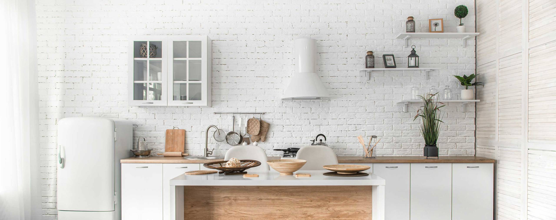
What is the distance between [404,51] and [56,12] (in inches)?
173

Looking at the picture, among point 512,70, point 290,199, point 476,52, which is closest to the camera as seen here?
point 290,199

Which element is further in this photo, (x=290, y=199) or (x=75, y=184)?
(x=75, y=184)

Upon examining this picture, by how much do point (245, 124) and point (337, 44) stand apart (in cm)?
152

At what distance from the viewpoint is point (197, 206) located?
218 cm

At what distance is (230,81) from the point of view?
3.91 meters

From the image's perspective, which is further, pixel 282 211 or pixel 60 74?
pixel 60 74

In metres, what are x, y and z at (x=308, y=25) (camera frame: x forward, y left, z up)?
(3.91, -0.39, 1.06)

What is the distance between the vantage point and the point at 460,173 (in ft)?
11.0

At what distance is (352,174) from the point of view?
6.93 ft

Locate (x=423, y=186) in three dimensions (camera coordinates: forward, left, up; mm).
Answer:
(3344, -1560, -818)

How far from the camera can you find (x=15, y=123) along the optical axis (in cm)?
329

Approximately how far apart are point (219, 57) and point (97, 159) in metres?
1.78

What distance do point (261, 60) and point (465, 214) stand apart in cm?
287

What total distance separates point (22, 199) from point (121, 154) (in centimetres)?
105

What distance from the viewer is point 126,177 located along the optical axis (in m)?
3.44

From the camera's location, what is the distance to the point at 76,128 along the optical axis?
3373 mm

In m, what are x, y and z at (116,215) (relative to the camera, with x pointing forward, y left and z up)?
(3.44, 1.77, -1.16)

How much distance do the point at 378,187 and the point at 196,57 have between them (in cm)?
254

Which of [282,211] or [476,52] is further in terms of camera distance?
[476,52]

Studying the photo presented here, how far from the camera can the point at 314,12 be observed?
3910mm

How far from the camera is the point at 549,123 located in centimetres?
276

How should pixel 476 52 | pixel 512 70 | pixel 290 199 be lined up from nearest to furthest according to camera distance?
pixel 290 199
pixel 512 70
pixel 476 52
